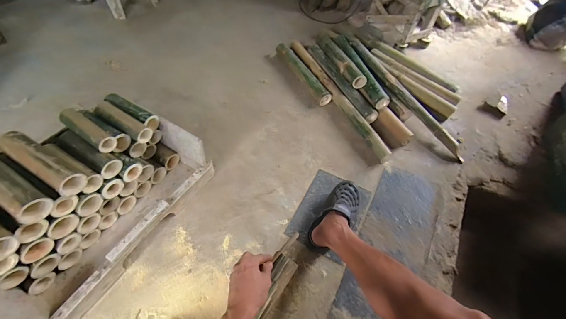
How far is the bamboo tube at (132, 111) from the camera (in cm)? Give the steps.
Opposite edges: (107, 94), (158, 125)
Real size ≈ 19.2 cm
Size in the image = √((158 - 107)² + (125 - 94)²) = 60 px
Focal length ≈ 270 px
Distance from the camera = focal length × real size / size in the image = 270 × 19.2 / 60 = 86.4 cm
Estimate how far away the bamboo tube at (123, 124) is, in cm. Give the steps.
Opposite edges: (97, 104), (150, 139)
Real size ≈ 19.1 cm
Size in the image = √((150 - 97)² + (139 - 104)²) = 64 px
Distance from the camera = focal length × real size / size in the image = 270 × 19.1 / 64 = 80.6 cm
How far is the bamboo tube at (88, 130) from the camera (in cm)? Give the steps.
Opposite edges: (61, 111), (113, 149)
Real size ≈ 18.0 cm
Size in the image = √((113 - 61)² + (149 - 111)²) = 64 px
Distance from the camera = focal length × real size / size in the image = 270 × 18.0 / 64 = 75.9 cm
